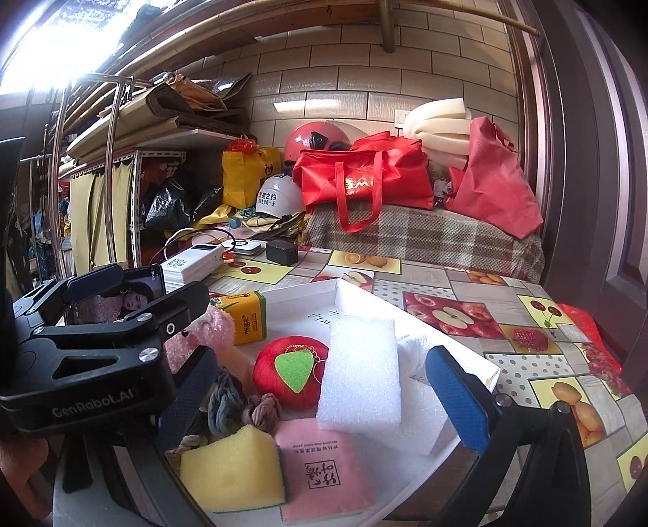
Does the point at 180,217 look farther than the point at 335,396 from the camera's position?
Yes

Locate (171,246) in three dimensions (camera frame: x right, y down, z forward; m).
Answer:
(-0.716, -0.137, 1.045)

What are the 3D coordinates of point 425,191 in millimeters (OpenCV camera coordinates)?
(300, -239, 643)

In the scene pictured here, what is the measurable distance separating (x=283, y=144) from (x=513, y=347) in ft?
3.628

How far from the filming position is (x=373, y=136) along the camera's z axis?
681 millimetres

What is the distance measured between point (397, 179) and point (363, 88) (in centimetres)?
58.7

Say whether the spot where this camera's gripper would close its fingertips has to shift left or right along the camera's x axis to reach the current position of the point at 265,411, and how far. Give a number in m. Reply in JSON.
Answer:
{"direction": "left", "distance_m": 0.037}

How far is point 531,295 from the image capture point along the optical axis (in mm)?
407

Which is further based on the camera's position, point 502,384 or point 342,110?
point 342,110

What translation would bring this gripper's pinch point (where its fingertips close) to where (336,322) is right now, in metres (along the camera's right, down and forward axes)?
(0.011, 0.000, 0.062)

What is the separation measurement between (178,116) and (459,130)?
2.822 ft

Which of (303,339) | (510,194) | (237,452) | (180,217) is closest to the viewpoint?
(237,452)

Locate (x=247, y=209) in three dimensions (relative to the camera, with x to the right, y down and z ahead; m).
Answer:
(-0.279, -0.250, 0.901)

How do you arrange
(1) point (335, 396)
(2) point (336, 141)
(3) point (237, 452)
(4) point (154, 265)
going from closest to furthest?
(3) point (237, 452), (1) point (335, 396), (4) point (154, 265), (2) point (336, 141)

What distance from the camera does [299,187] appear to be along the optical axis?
0.832 m

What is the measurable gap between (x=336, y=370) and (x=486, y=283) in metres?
0.470

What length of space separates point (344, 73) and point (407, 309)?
103.8cm

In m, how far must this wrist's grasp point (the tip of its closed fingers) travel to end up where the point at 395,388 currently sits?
0.059

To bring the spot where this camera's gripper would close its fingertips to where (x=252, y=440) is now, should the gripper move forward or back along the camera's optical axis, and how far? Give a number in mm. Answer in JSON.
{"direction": "back", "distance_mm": 24}

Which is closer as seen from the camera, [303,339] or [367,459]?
[367,459]

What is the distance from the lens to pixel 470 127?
0.529 metres

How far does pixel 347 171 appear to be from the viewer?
2.181 feet

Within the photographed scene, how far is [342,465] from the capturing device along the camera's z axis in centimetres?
11.4

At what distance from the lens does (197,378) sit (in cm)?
8.5

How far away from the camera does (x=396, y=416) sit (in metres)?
0.126

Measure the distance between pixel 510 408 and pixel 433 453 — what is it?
12.2cm

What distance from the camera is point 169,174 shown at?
0.943m
